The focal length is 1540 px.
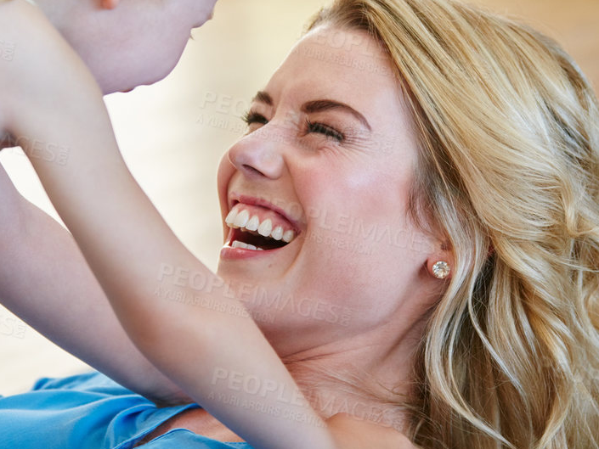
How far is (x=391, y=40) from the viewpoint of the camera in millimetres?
1787

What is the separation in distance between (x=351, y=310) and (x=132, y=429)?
282mm

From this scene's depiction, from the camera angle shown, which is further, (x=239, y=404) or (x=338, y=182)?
(x=338, y=182)

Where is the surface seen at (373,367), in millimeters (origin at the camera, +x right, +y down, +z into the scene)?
(87, 169, 1830)

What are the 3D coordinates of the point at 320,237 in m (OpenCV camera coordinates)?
(0.02, 0.01, 1.73)

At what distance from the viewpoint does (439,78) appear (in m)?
1.76

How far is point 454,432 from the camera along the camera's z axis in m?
1.78

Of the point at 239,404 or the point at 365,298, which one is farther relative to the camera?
the point at 365,298

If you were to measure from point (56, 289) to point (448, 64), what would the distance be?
517 millimetres

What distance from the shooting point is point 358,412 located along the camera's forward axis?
1787 mm

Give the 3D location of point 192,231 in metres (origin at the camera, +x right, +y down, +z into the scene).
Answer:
(-0.23, 0.01, 3.31)

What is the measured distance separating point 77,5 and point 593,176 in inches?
26.7

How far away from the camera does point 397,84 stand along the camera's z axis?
1.79 m

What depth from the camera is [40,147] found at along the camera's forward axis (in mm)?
1324

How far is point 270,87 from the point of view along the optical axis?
6.09ft

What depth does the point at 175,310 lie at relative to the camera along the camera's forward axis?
1359 millimetres

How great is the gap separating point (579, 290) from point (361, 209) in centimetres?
30

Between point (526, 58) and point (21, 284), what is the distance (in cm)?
64

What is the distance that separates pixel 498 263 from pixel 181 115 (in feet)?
7.93

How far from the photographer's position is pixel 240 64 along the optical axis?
4.48m

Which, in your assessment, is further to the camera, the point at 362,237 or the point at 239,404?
the point at 362,237
